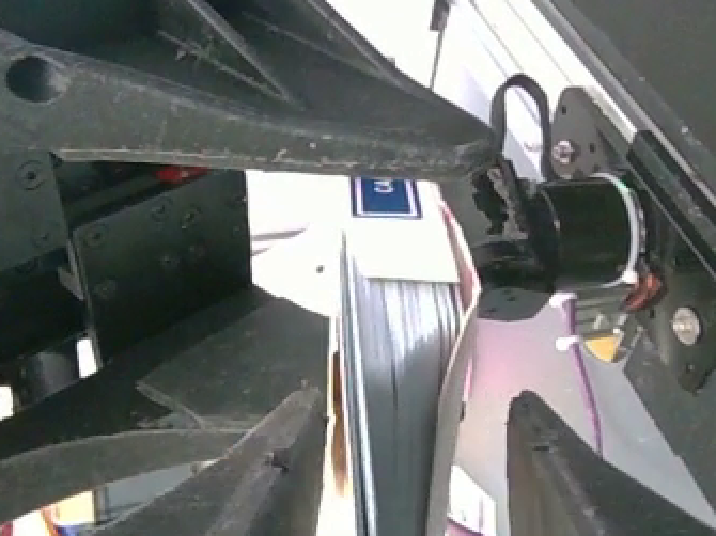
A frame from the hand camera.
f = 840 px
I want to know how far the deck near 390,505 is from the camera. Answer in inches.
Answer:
5.6 inches.
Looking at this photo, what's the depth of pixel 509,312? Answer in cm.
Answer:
44.2 centimetres.
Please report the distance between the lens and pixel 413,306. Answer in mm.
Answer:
151 millimetres.
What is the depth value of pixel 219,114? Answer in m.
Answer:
0.158 metres.
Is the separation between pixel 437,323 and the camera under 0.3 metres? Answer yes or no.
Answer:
Yes.
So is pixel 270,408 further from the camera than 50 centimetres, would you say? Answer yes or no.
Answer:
No.
